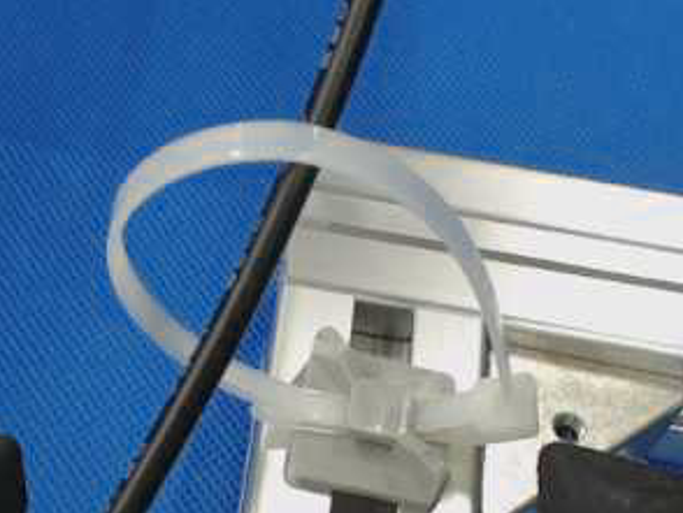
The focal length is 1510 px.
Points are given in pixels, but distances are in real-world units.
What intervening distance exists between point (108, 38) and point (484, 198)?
87 millimetres

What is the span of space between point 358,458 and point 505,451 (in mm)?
22

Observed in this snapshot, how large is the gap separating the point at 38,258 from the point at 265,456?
2.61 inches

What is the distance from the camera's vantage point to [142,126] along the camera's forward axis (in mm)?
265

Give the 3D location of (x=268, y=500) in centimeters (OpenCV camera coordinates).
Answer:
(-0.9, 3.2, 19.4)

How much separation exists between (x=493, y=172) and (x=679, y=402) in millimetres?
44

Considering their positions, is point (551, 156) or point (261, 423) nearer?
point (261, 423)

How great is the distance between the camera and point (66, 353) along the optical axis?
0.768ft

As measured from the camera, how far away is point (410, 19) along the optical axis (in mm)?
290

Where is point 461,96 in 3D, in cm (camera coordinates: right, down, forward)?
(2.2, -2.9, 28.0)

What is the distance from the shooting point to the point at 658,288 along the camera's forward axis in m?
0.22

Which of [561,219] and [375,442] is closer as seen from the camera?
[375,442]

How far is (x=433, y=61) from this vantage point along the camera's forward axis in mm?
285

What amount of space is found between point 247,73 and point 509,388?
102mm

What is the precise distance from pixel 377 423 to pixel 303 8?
0.12 metres

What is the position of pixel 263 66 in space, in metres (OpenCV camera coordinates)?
(-0.014, -0.034, 0.278)

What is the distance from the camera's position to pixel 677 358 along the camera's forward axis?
0.702 ft

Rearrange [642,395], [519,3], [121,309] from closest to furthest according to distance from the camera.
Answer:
[642,395] → [121,309] → [519,3]

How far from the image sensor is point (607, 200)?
22.8 centimetres

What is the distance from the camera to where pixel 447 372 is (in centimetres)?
20.5

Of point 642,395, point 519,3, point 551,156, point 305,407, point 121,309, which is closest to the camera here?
point 305,407

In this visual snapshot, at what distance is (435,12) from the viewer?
0.960ft

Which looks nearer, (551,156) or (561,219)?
(561,219)
